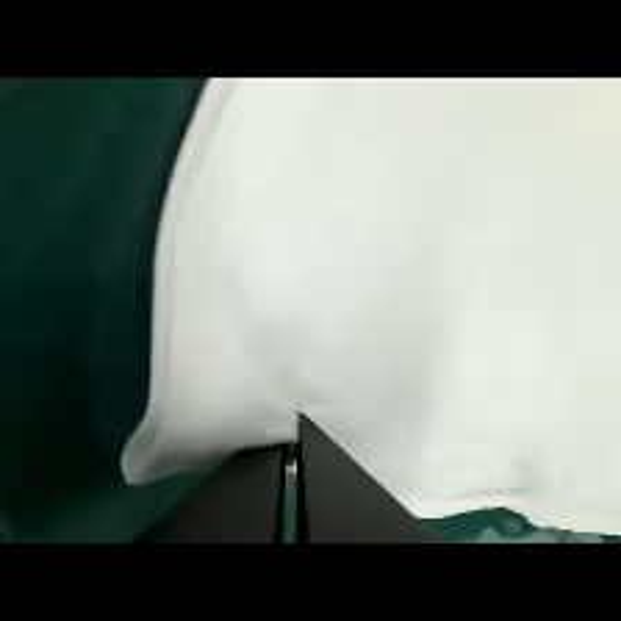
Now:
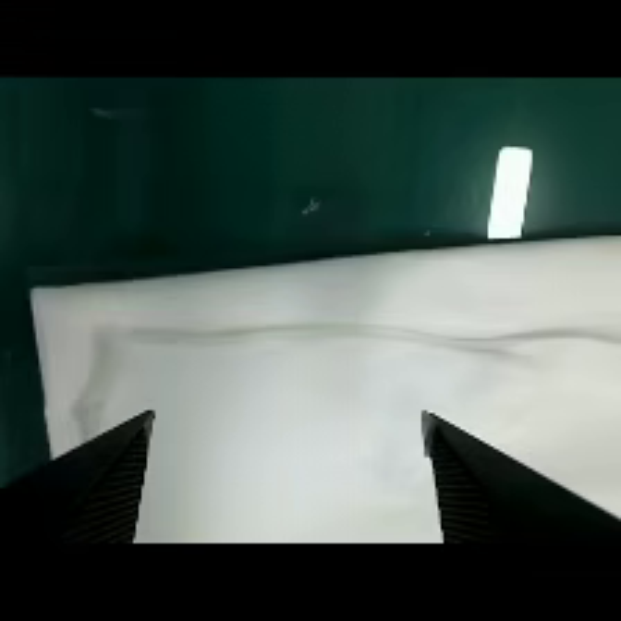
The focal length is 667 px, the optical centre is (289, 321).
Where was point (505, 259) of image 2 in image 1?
out of view
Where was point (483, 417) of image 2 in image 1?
out of view
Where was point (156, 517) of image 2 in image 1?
out of view
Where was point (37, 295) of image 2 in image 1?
out of view
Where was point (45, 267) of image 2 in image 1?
out of view
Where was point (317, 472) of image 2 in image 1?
out of view
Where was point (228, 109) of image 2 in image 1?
out of view
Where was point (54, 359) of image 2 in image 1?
out of view
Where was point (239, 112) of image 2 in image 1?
out of view
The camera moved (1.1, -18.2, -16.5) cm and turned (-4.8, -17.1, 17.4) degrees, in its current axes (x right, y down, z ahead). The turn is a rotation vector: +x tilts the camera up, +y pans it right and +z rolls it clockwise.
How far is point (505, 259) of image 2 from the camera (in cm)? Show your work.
Match in image 1: out of view, so can't triangulate
Depth by eye ~ 30.4 cm
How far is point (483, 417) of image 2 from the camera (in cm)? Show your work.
Match in image 1: out of view, so can't triangulate
Depth by eye ~ 32.2 cm
